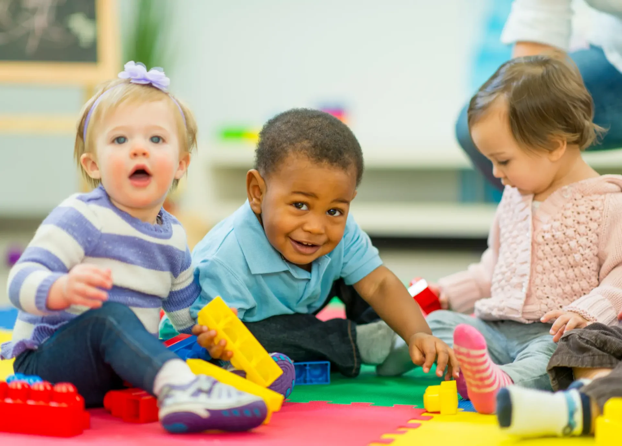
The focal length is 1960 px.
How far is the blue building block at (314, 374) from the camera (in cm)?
267.4
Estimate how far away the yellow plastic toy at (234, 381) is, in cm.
237.2
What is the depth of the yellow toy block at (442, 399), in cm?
244.1
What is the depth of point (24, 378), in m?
2.371
